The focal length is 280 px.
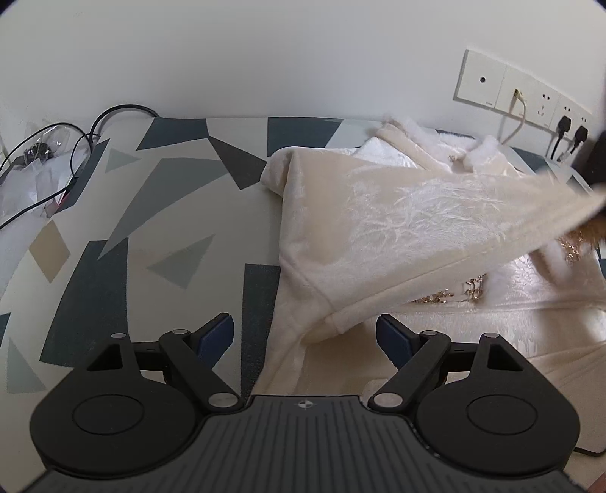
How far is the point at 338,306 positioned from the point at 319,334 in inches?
0.75

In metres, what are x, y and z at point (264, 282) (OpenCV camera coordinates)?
(-0.030, 0.022, 0.206)

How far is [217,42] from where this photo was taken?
11.43 inches

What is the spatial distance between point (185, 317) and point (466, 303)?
20.2 centimetres

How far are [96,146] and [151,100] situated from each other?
111 mm

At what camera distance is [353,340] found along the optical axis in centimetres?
17.6

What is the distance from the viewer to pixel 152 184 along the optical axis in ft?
0.909

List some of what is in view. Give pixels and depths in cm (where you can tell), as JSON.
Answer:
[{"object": "cream velvet coat", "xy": [398, 212], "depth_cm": 20.3}, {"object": "plastic bag", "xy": [43, 156]}, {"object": "patterned table", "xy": [151, 227], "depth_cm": 23.8}]

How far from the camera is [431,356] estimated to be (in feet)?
0.267

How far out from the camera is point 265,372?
0.501 ft

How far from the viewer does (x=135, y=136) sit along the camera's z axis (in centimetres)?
33.6

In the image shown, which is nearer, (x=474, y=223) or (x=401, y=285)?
(x=401, y=285)

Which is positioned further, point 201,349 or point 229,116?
point 229,116

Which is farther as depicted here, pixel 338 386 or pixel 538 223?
pixel 538 223

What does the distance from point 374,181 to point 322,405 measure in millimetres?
202

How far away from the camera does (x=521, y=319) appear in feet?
0.584

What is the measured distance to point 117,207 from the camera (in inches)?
10.06

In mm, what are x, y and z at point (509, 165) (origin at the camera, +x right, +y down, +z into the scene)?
(288, -122, 309)
